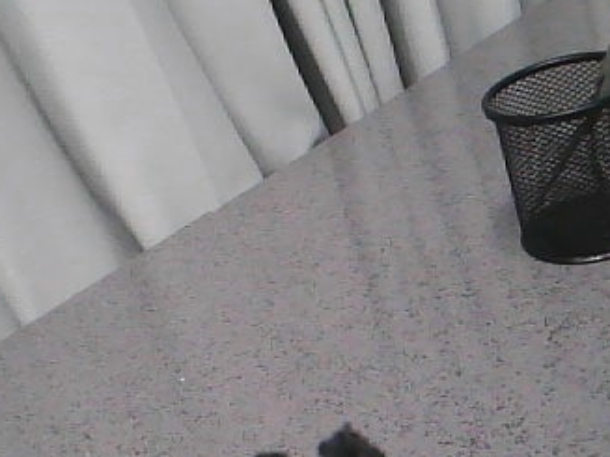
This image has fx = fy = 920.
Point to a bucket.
(573, 155)

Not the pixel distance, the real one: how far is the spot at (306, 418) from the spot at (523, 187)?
18.6cm.

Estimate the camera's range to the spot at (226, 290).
64.2cm.

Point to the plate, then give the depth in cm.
No plate visible.

